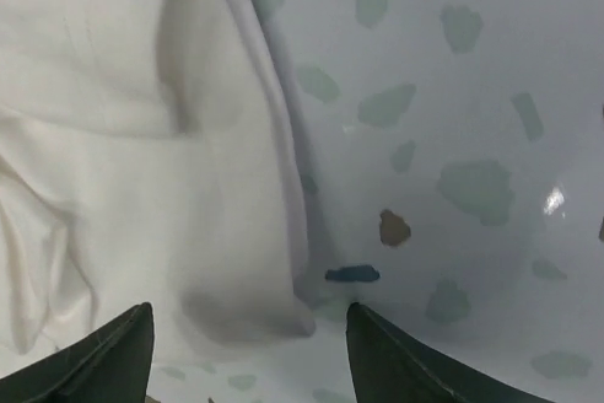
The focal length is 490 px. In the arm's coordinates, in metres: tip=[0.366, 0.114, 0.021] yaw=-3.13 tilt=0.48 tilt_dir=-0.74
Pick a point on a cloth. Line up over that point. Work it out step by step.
Cloth: at (74, 146)
Going straight down, the gripper lands at: (261, 297)
Error right in the image ~ -0.066 m
Error up in the image ~ 0.043 m
Image right, in the arm's axes = (cos(yaw), sin(yaw)) = (cos(-3.13), sin(-3.13)) = (-1.000, -0.012)
Image up, in the arm's axes = (-sin(yaw), cos(yaw)) = (0.012, -1.000)
Move = error right * image right + error up * image up = -0.066 * (-1.000, -0.012) + 0.043 * (0.012, -1.000) = (0.067, -0.042) m
Target = tip + move = (0.366, 0.114) + (0.067, -0.042) = (0.433, 0.072) m
Distance to move = sqrt(0.067**2 + (-0.042)**2) = 0.079 m
Lined up before the move (within 0.02 m)? 0.079 >= 0.02, so no
